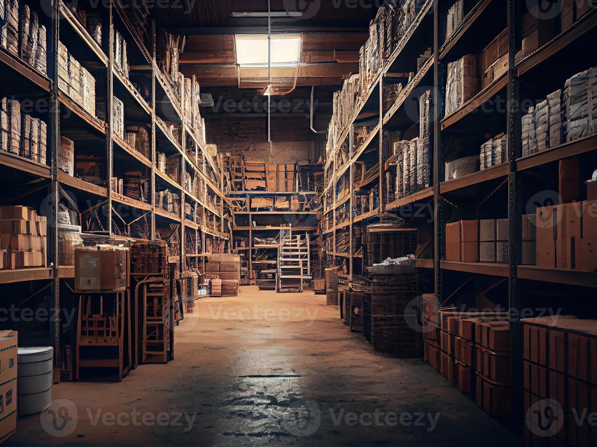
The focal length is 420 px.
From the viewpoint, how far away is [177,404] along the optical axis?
3.23 meters

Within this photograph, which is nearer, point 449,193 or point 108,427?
point 108,427

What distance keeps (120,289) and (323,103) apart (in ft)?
44.5

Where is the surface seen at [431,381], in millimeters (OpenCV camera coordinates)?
(1226, 1473, 3986)

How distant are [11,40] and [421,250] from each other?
484cm

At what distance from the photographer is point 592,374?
230cm

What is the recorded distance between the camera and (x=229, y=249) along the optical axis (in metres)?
15.4

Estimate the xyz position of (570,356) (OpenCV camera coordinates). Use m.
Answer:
(1.51, 0.75, 2.45)

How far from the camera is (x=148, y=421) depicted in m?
2.89

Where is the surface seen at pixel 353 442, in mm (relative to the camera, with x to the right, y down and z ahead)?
(341, 1378, 2652)

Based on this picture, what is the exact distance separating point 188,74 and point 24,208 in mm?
10921

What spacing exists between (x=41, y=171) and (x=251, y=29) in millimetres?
7825

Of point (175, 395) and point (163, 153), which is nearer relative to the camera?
point (175, 395)

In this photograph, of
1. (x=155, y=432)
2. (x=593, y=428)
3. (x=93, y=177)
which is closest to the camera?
(x=593, y=428)

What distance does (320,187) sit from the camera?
646 inches

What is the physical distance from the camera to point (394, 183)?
643 centimetres

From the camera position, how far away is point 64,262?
3903 millimetres

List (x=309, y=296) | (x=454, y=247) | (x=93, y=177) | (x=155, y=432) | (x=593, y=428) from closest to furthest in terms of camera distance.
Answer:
(x=593, y=428), (x=155, y=432), (x=454, y=247), (x=93, y=177), (x=309, y=296)

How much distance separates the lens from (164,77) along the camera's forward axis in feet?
25.3

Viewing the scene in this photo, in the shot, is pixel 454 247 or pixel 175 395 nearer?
pixel 175 395

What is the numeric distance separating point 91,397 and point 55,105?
2631 mm

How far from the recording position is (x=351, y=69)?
12787 millimetres

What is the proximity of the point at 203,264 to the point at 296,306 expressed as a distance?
4.06m
